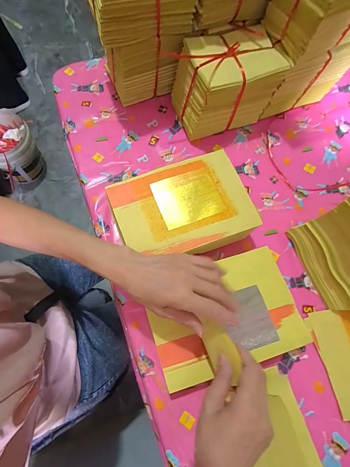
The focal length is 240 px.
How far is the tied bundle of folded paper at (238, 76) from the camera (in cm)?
47.9
